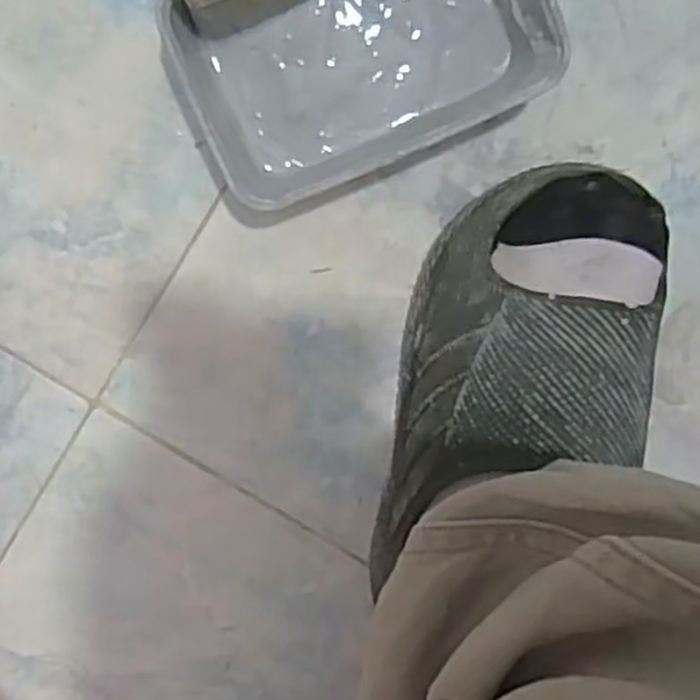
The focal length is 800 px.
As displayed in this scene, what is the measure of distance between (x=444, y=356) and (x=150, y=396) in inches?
6.69

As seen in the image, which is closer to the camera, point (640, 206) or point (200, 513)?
point (640, 206)

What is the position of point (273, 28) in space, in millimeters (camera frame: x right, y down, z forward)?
(-39, -166, 403)

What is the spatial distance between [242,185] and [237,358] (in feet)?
0.371

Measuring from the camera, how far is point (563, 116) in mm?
431

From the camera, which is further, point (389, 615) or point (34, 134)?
point (34, 134)

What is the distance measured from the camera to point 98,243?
0.433 m

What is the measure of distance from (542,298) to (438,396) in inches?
2.76

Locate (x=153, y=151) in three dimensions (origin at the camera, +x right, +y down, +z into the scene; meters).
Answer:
(-0.106, -0.107, 0.421)

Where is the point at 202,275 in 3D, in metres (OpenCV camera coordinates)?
(-0.082, -0.041, 0.441)

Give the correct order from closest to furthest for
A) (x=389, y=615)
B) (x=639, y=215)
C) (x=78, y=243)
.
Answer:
(x=389, y=615) < (x=639, y=215) < (x=78, y=243)

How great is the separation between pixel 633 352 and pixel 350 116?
183mm

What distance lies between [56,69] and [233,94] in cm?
9.9

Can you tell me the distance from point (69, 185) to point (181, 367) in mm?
119

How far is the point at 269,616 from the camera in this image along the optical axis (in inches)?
19.45

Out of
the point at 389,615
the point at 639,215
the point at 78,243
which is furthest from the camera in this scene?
the point at 78,243

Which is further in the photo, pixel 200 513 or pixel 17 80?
pixel 200 513

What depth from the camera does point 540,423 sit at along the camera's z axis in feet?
1.266

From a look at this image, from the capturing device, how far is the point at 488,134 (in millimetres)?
430

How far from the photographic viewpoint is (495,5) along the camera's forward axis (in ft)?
1.317

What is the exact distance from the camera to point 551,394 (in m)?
0.389

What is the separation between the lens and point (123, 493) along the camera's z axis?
0.470 meters

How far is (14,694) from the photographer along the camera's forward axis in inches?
19.31
